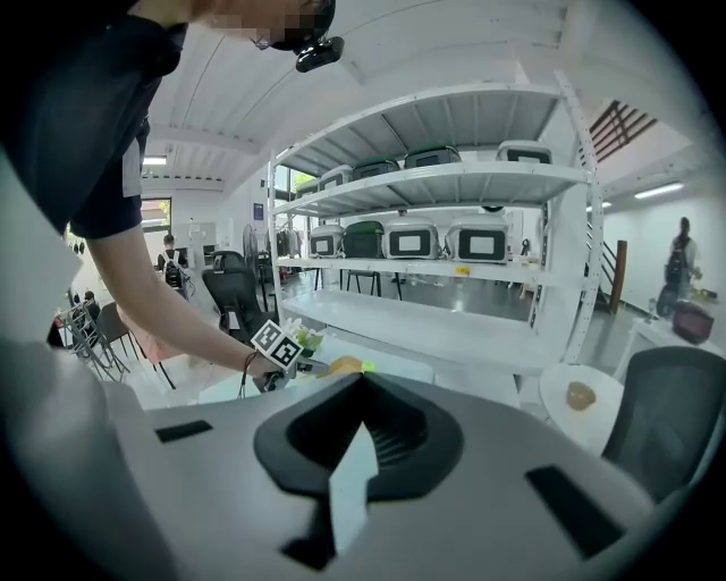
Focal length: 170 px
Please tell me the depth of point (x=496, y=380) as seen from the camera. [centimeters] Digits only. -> 90.2
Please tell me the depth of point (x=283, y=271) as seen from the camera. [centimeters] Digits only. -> 474.6
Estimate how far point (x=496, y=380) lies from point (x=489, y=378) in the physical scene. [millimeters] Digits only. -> 53
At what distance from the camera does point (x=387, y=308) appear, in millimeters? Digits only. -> 1350
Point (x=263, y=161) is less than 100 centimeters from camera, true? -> No.
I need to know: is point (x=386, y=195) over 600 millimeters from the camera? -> Yes.
